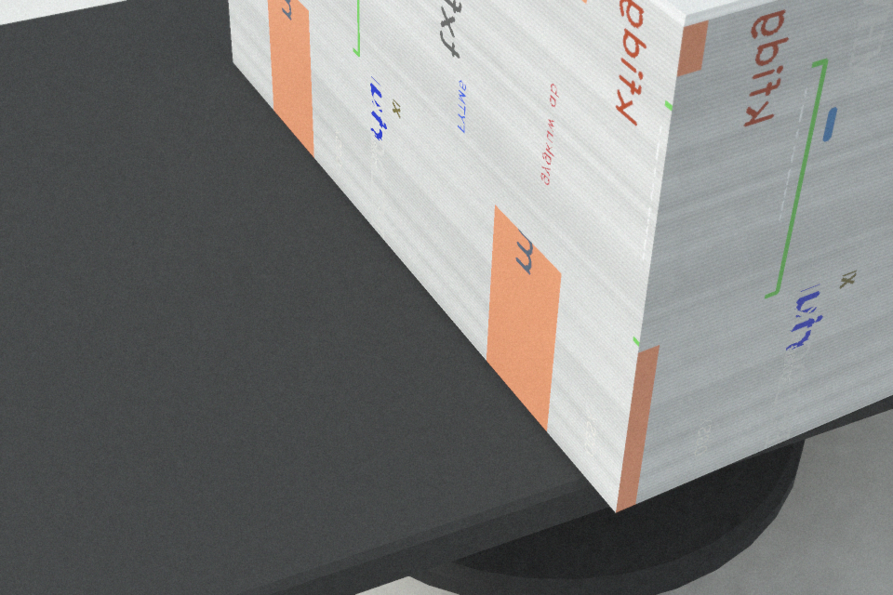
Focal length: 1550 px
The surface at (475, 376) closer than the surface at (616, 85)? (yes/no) no
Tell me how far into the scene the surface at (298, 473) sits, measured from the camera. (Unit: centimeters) around 21.7 centimeters
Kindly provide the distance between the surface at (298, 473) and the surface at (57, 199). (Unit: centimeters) around 7.8 centimeters
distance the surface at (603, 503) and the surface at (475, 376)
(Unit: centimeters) around 2.8 centimeters
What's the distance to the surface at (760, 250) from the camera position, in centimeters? around 19.3 centimeters
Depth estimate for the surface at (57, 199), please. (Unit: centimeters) around 26.5 centimeters
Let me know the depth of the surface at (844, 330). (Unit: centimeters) around 21.4 centimeters
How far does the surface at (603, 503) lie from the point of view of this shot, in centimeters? around 22.2 centimeters
